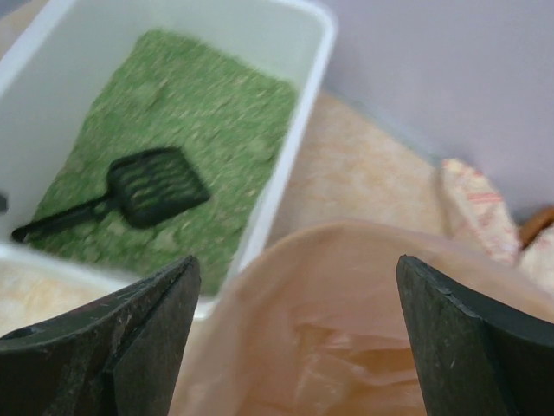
Operator: If you measured from the camera, would pixel x=274, y=93 or pixel x=123, y=347 be closer?
Robot: pixel x=123, y=347
Operator: the depth at pixel x=518, y=332 (cm)? Leave out the unit.
Robot: 6.9
Operator: How far is pixel x=406, y=22 from where the picture was taken (cm)? Leave out the unit.
Robot: 48.2
Operator: Pick the farther one: pixel x=549, y=39 or pixel x=318, y=187.
Robot: pixel x=318, y=187
Operator: Pixel x=518, y=332 from pixel x=455, y=139, distance (cm)? Leave out the unit.
Robot: 57.5
Operator: the depth at pixel x=455, y=139 (cm)? Leave out the unit.
Robot: 57.5
